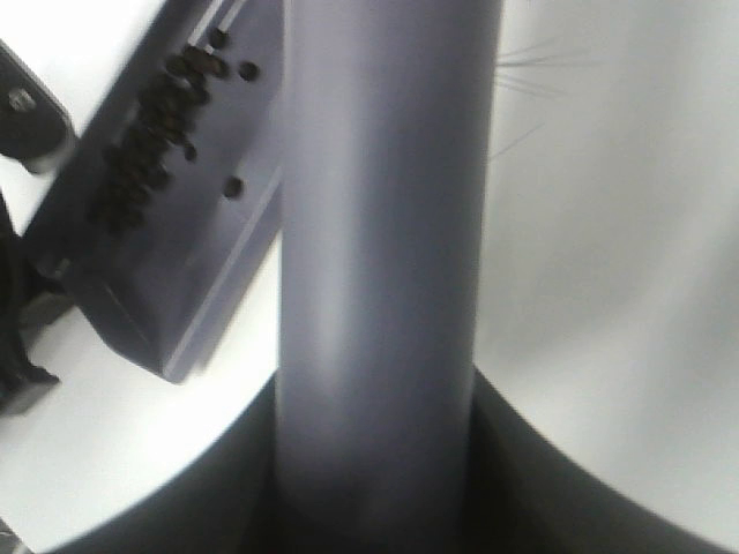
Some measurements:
**Question:** Find the distance between pixel column 286, row 522 and the camera.
**Answer:** Around 8.9 cm.

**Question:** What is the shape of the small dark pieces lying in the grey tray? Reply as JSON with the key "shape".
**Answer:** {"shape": "round"}

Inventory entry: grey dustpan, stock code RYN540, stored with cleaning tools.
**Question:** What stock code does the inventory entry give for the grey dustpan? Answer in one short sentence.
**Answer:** The stock code for the grey dustpan is RYN540.

**Question:** Please identify which of the brush handle at column 381, row 231 and pixel column 44, row 491 is nearest the camera.
**Answer:** The brush handle at column 381, row 231.

**Question:** What's the distance from my viewpoint to the dustpan at column 186, row 266?
**Answer:** Around 28.3 cm.

**Question:** distance from the brush handle at column 381, row 231 to the dustpan at column 186, row 266?
**Answer:** Around 22.3 cm.

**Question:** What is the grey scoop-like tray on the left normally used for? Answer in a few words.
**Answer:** Collecting swept-up debris

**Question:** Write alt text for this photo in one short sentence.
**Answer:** A blurry grey handle stands in front of a grey tray holding small dark round pieces on a white surface.

